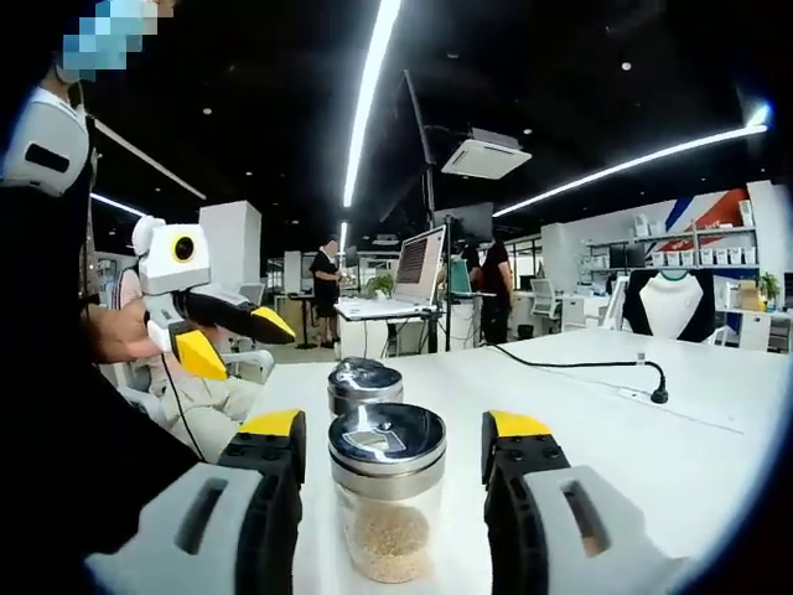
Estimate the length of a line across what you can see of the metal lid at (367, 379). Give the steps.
True size ≈ 5.0 cm
Edge pixels: (328, 379), (400, 379)
Size in the image = 400 − 328 = 72 px
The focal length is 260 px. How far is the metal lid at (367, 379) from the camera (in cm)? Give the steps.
Distance from the camera = focal length × true size ÷ size in the image = 260 × 5.0 ÷ 72 = 18.1 cm
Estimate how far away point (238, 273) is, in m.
4.27
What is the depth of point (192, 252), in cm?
19.4
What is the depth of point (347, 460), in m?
0.09
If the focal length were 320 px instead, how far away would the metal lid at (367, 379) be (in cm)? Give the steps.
Distance from the camera = focal length × true size ÷ size in the image = 320 × 5.0 ÷ 72 = 22.2 cm
